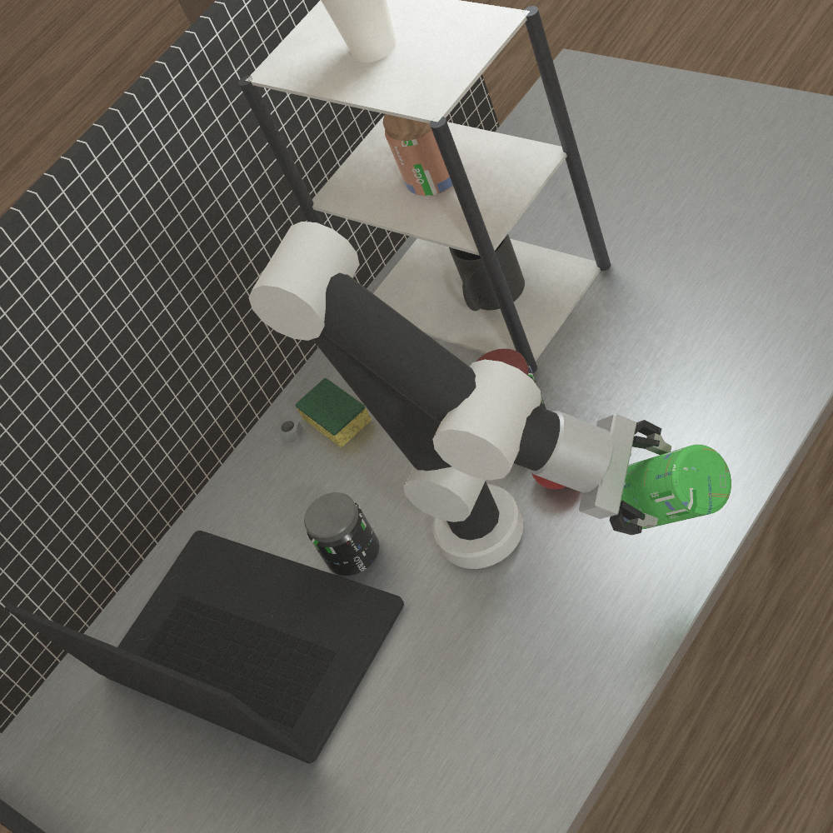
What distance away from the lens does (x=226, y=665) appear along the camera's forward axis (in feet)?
5.937

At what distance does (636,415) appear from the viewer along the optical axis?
6.155ft

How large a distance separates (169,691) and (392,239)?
1.133 m

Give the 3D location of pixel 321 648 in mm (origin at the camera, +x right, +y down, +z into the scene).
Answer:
(-121, 297, 1780)

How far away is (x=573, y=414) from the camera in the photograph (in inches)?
75.21

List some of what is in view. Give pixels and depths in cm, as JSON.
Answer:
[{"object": "sponge", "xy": [333, 412], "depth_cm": 200.1}]

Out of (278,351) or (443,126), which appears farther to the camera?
(278,351)

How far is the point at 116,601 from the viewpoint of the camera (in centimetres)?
195.1

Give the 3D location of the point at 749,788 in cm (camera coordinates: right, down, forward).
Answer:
(57.9, 64.7, 242.2)

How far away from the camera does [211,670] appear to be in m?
1.813

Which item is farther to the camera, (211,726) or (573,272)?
(573,272)

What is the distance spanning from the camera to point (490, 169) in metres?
1.921

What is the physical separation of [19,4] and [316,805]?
13.441 feet

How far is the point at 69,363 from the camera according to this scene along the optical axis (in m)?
2.058

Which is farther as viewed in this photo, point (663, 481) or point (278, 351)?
point (278, 351)

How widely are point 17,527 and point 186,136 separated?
63.9cm

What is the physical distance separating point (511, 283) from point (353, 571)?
0.503 metres

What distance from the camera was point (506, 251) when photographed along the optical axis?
201.0 cm
